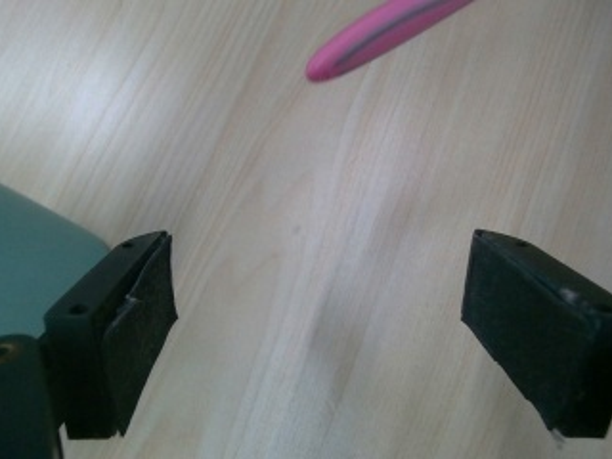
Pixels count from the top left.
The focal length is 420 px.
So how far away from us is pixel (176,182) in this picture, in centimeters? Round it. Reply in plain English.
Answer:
Seen from the camera, pixel (176,182) lies at a depth of 21cm.
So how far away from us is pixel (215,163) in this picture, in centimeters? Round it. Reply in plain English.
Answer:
Seen from the camera, pixel (215,163) lies at a depth of 21cm.
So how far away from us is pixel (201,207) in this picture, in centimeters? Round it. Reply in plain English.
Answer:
Seen from the camera, pixel (201,207) lies at a depth of 20cm.
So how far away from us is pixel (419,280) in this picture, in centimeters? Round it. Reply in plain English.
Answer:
Seen from the camera, pixel (419,280) lies at a depth of 17cm.
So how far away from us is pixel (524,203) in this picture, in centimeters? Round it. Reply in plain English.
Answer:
Seen from the camera, pixel (524,203) lies at a depth of 17cm.
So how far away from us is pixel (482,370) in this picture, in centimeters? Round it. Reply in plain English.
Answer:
Seen from the camera, pixel (482,370) lies at a depth of 15cm.
